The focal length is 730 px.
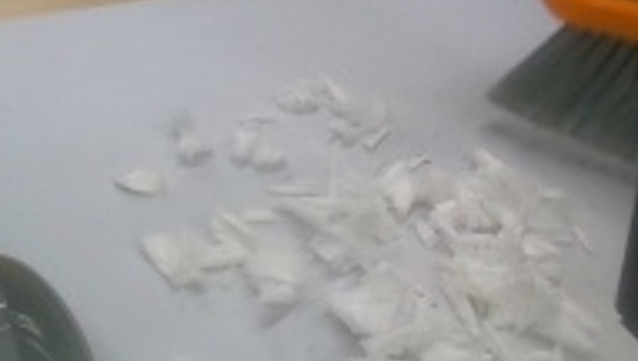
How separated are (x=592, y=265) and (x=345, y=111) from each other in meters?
0.146

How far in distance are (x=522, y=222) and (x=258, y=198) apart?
0.392 ft

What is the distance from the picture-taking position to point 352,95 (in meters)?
0.428

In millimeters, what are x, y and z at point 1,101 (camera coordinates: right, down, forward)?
(-158, -39, 344)

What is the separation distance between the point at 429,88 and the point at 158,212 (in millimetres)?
215

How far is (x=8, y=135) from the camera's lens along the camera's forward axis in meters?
0.323

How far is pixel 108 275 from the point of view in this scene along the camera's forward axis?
267mm

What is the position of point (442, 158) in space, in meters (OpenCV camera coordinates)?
(0.063, -0.012, 0.391)

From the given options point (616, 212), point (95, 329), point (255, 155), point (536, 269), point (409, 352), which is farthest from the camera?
point (616, 212)

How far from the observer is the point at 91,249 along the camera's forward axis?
27.6 cm

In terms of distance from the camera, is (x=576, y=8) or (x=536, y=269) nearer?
(x=536, y=269)

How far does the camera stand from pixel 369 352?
0.836ft

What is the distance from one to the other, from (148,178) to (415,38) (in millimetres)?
266

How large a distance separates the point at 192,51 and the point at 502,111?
0.624 feet

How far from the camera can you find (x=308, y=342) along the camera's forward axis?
263mm

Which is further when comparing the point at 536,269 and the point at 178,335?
the point at 536,269

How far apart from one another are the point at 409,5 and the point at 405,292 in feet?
1.106

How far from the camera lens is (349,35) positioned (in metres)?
0.500

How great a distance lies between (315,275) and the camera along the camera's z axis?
292 millimetres

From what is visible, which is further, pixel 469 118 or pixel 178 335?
pixel 469 118

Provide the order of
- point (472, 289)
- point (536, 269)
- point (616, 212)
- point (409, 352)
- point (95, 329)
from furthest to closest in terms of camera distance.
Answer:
point (616, 212) > point (536, 269) > point (472, 289) > point (409, 352) > point (95, 329)

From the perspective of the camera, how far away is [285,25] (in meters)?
0.492

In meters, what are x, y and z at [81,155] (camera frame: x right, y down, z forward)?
(-0.109, -0.011, 0.323)
